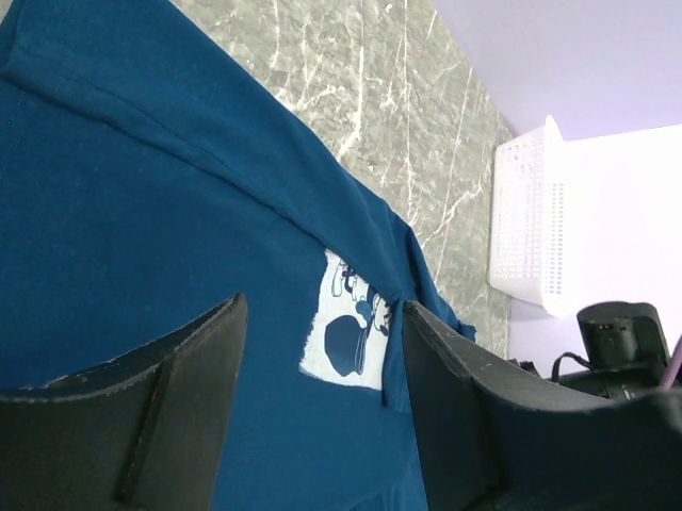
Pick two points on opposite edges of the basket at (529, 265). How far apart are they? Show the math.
Real span ≈ 30.3 cm
Edge pixels: (523, 135), (531, 301)
Span in the image = √((531 - 523)² + (301 - 135)²) = 166 px
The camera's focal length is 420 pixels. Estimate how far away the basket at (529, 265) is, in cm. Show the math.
Distance = focal length · real span / span in the image = 420 · 30.3 / 166 = 76.7 cm
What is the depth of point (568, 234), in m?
0.89
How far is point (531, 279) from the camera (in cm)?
71.0
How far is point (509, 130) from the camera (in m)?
0.90
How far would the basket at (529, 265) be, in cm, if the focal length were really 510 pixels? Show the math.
Distance = focal length · real span / span in the image = 510 · 30.3 / 166 = 93.1 cm
